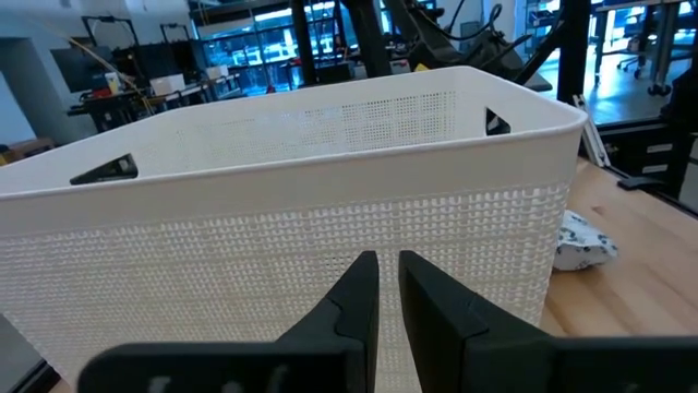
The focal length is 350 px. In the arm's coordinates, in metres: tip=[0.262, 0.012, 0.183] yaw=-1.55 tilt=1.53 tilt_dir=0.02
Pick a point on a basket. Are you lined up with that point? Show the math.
Basket: at (192, 252)
Spot straight below the gripper: below the image
Error right in the image ≈ -0.102 m
Error up in the image ≈ 0.072 m
Image right, in the arm's axes = (cos(yaw), sin(yaw)) = (cos(-1.55), sin(-1.55)) = (0.021, -1.000)
Image up, in the arm's axes = (-sin(yaw), cos(yaw)) = (1.000, 0.021)
Move = error right × image right + error up × image up = -0.102 × (0.021, -1.000) + 0.072 × (1.000, 0.021) = (0.070, 0.104) m
Target = tip + move = (0.262, 0.012) + (0.070, 0.104) = (0.332, 0.116) m
Length of the move = √(0.070² + 0.104²) = 0.125 m
Lined up (within 0.02 m)? 0.125 ≥ 0.02, so no
